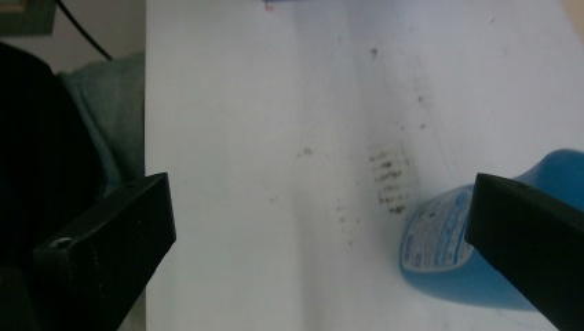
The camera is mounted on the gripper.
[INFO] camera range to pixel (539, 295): 7.2cm.
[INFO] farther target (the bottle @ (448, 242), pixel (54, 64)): Pixel (54, 64).
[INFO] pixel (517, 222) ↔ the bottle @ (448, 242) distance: 13.5cm.
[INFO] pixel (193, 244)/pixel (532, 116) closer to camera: Pixel (193, 244).
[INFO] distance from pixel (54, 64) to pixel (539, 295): 144.4cm.
